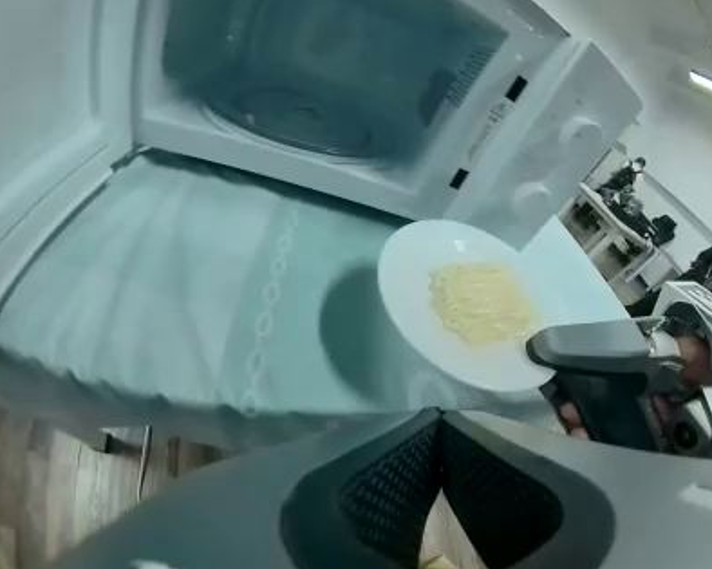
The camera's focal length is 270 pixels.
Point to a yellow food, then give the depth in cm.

(481, 300), 18.7 centimetres

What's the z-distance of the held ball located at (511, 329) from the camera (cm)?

I'd need a view that shows the held ball, and this one doesn't.

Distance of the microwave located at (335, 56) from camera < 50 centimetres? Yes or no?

yes

